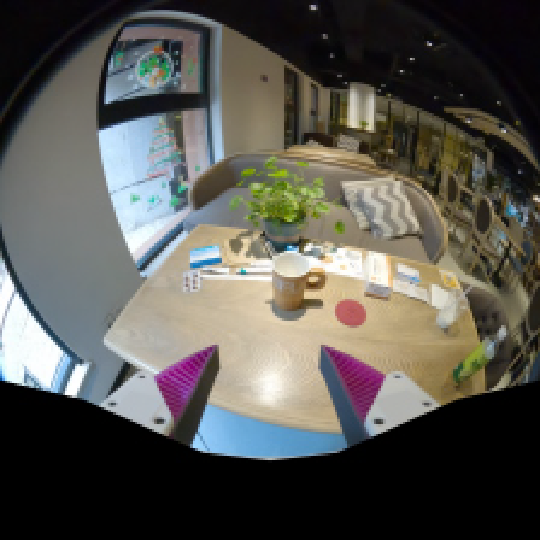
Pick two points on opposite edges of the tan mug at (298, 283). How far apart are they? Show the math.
True size ≈ 13.4 cm
Edge pixels: (298, 254), (298, 307)
Size in pixels = 307 − 254 = 53 px
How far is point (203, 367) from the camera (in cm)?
10.9
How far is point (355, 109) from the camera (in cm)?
355.7
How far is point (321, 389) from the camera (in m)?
0.379
